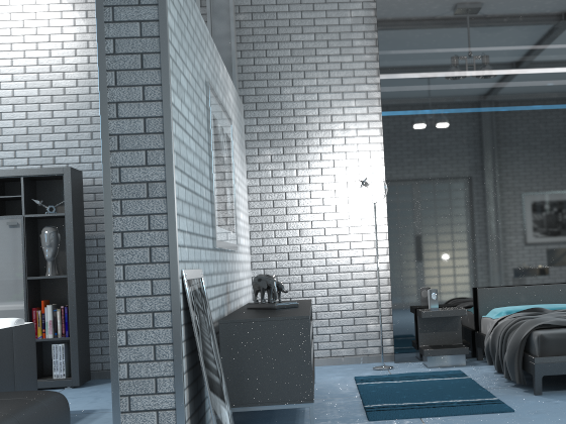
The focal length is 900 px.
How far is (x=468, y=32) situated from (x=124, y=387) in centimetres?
561

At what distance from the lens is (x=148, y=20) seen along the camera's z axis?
4.09 meters

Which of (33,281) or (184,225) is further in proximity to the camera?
(33,281)

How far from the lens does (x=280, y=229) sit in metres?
8.52

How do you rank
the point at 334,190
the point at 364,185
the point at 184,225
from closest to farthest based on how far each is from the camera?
1. the point at 184,225
2. the point at 364,185
3. the point at 334,190

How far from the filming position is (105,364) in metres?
8.51

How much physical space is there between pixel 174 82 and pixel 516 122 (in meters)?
4.93

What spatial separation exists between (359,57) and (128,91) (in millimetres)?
4824

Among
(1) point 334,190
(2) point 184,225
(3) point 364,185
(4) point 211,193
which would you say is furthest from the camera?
(1) point 334,190

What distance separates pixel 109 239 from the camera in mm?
4037

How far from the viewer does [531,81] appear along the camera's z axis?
8366 mm

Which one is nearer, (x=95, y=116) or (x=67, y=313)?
(x=67, y=313)

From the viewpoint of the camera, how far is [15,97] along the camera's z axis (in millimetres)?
8686

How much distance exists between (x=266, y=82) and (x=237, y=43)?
1.50ft

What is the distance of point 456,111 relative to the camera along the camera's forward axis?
8.37 meters

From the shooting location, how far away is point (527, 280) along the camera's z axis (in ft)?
27.1

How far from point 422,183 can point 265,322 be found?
3.68 metres

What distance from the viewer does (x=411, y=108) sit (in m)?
8.39

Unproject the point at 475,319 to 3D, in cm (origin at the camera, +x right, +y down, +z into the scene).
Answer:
(180, 101, 825)

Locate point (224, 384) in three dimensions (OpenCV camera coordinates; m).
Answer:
(-0.30, 0.90, 4.73)

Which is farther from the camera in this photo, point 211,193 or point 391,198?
point 391,198

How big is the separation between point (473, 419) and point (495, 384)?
1.43 m

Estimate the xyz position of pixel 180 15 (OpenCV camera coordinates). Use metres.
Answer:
(-0.51, -0.98, 4.57)
